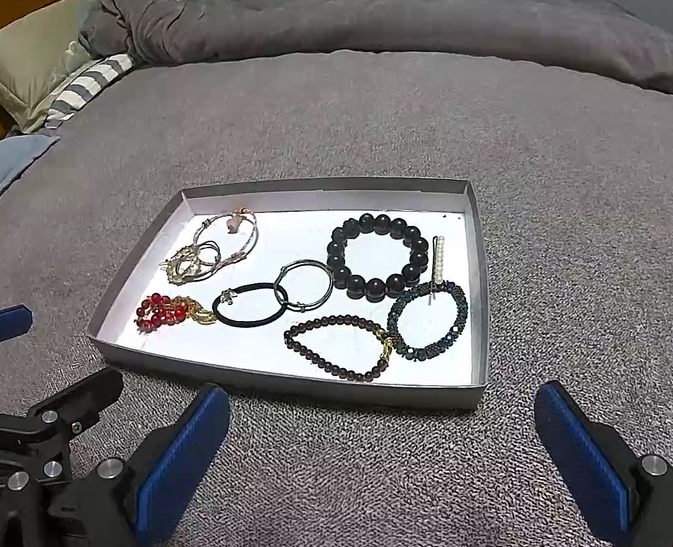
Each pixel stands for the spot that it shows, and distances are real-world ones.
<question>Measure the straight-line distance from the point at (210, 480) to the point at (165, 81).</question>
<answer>Approx. 0.893 meters.</answer>
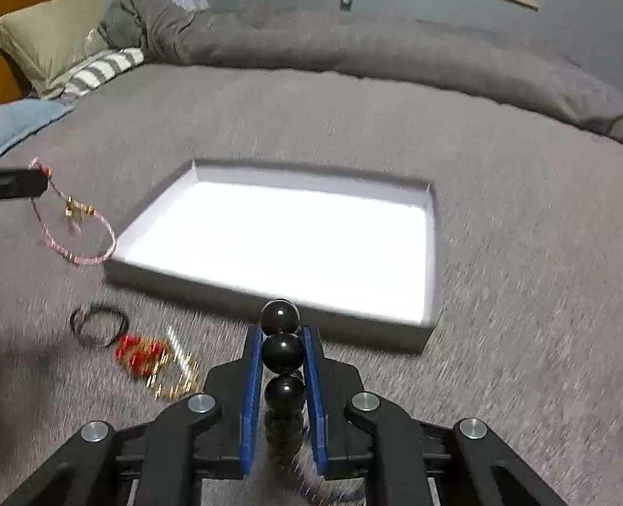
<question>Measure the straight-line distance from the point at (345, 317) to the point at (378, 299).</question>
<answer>Approx. 0.059 meters.</answer>
